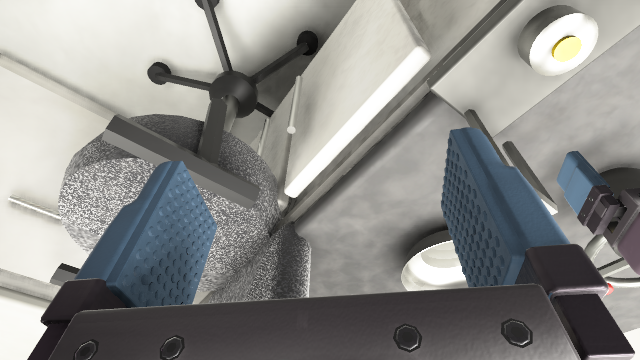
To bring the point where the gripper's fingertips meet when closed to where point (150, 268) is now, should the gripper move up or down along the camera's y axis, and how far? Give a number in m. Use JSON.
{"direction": "down", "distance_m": 0.025}

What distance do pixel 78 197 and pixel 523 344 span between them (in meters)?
0.82

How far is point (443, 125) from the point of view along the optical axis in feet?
1.72

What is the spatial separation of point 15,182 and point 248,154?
0.88 meters

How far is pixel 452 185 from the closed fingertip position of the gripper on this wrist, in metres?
0.05

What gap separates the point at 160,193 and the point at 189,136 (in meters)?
0.60

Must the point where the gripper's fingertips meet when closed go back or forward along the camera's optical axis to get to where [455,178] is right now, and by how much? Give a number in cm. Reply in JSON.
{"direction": "back", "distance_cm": 2.0}

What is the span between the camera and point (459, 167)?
10.5 cm

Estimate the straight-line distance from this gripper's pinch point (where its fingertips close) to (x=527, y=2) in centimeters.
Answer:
40.3

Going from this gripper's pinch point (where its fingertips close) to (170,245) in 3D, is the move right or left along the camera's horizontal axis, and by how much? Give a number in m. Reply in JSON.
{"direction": "left", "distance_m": 0.048}

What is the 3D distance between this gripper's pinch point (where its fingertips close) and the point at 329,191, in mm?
531

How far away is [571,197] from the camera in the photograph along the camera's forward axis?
1.060 feet

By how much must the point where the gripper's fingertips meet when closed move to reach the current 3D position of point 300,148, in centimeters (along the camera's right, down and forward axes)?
(-4.6, -7.8, 68.4)

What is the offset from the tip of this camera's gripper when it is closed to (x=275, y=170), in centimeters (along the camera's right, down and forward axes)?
(-11.9, -2.7, 77.8)

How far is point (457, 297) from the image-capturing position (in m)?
0.06

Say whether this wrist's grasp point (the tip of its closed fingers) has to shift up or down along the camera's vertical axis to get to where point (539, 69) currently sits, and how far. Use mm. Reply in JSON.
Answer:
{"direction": "up", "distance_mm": 132}

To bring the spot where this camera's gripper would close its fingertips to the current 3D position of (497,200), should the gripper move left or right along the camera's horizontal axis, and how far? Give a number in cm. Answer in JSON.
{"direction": "right", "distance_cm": 4.6}

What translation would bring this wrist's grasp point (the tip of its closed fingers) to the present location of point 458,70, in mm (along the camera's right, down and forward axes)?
(181, -144, 308)

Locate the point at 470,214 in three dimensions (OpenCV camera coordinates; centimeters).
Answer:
(4.4, 1.0, 9.9)

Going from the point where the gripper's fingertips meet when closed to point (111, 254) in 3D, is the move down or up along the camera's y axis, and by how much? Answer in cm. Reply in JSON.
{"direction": "down", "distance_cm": 1.9}
